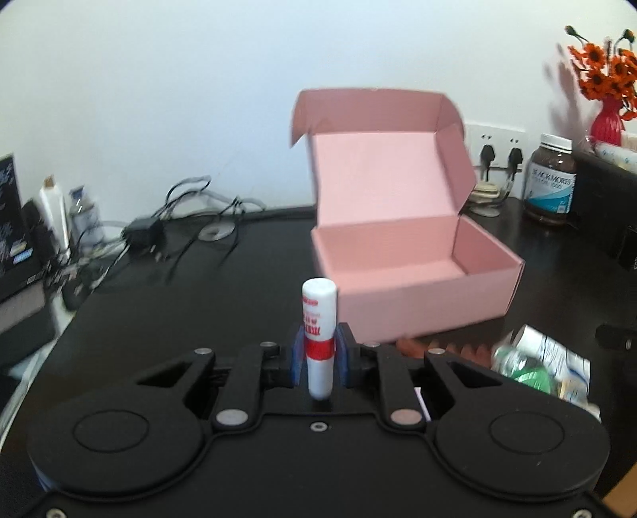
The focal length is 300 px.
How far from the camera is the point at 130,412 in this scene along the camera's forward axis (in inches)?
2.08

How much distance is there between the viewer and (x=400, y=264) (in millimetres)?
335

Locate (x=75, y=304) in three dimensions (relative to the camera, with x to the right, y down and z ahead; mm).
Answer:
(-356, 65, 323)

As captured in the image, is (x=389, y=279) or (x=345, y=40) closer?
(x=389, y=279)

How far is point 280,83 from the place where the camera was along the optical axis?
46.1 cm

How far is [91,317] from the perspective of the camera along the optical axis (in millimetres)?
275

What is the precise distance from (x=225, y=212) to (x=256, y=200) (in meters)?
0.064

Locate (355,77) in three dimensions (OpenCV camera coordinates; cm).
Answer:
(6.7, -33.1, 46.6)

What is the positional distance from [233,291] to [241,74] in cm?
38.8

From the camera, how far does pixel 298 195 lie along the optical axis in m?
0.558

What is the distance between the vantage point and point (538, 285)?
286mm

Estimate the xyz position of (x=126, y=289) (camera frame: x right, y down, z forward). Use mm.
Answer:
(-250, 38, 327)

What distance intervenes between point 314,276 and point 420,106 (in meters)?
0.236

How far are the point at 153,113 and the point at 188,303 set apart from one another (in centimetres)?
39.8

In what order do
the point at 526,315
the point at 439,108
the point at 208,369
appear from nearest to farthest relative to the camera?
the point at 208,369
the point at 526,315
the point at 439,108

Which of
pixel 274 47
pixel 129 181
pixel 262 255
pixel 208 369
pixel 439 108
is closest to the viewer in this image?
pixel 208 369

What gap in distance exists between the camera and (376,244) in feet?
1.052

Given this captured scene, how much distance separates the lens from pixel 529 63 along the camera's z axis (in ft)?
1.464

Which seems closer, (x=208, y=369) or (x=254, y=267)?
(x=208, y=369)

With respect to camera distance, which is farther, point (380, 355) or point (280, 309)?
point (280, 309)

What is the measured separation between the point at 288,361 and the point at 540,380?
16.7cm

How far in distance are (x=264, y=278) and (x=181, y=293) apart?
0.328ft

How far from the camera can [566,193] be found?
0.388m
